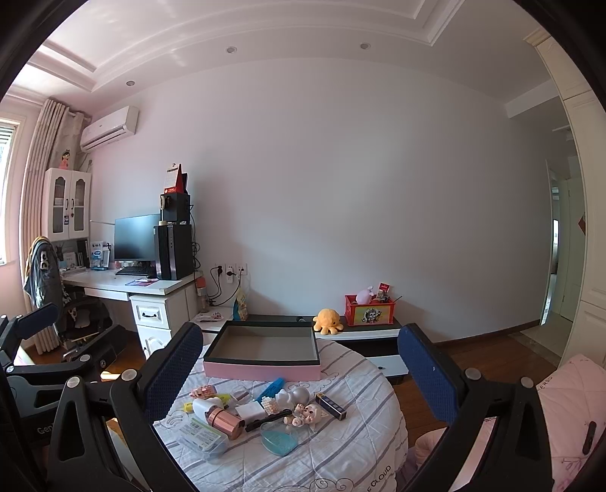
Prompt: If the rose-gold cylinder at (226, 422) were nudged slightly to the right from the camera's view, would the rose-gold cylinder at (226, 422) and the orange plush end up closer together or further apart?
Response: closer together

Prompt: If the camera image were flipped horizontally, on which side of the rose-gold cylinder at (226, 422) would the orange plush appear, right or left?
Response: left

